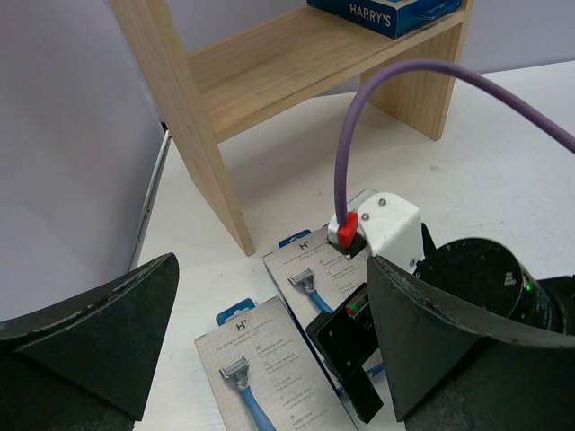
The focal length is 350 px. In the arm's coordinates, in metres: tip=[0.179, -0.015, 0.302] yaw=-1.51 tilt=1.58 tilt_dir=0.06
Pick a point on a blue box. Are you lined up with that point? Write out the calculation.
Blue box: pixel (392, 18)
Spot straight below the gripper: (318, 404)
Gap right in the picture ≈ 0.118 m
Gap up in the picture ≈ 0.364 m
Picture right, in the arm's axes = (cos(yaw), sin(yaw)) = (cos(-1.51), sin(-1.51)) = (0.061, -0.998)
Picture up, in the arm's axes = (-sin(yaw), cos(yaw)) = (0.998, 0.061)
Move = gap right × picture right + gap up × picture up = 0.118 × (0.061, -0.998) + 0.364 × (0.998, 0.061) = (0.370, -0.096) m
New position = tip + move = (0.179, -0.015) + (0.370, -0.096) = (0.549, -0.111) m
Distance to move = √(0.370² + (-0.096)²) = 0.382 m
Lined up (within 0.02 m)? 0.382 ≥ 0.02, so no
